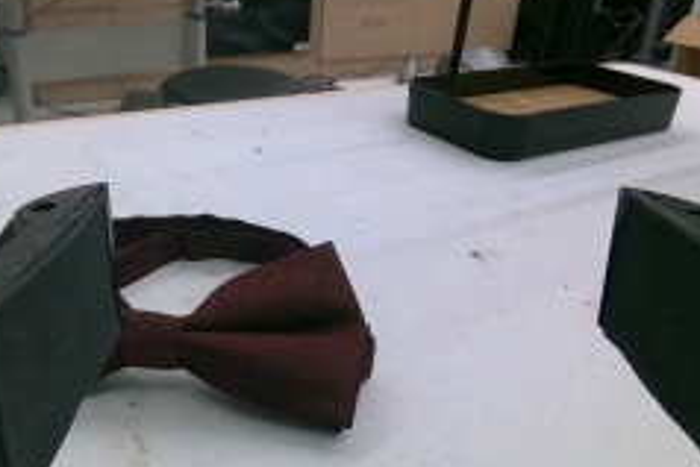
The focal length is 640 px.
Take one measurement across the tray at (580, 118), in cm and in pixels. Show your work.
Physical size ≈ 19.8 cm
Edges: (410, 124), (677, 97)
Size in the image = √((677 - 410)² + (124 - 97)²) = 268 px
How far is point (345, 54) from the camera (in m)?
3.07
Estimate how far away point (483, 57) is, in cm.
250.4
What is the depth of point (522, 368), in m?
0.21
